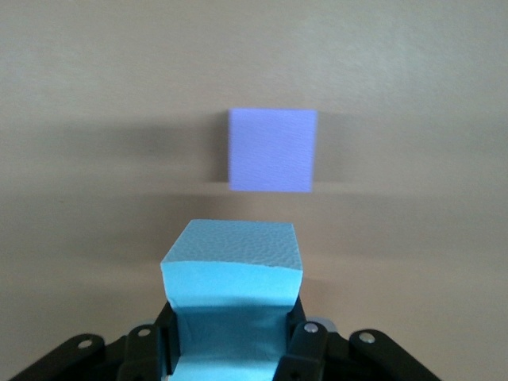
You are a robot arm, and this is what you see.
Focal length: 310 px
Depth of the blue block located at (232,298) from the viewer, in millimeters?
127 millimeters

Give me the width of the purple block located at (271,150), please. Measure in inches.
2.3 inches

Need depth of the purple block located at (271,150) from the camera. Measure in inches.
8.4 inches

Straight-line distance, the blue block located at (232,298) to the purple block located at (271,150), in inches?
4.5 inches

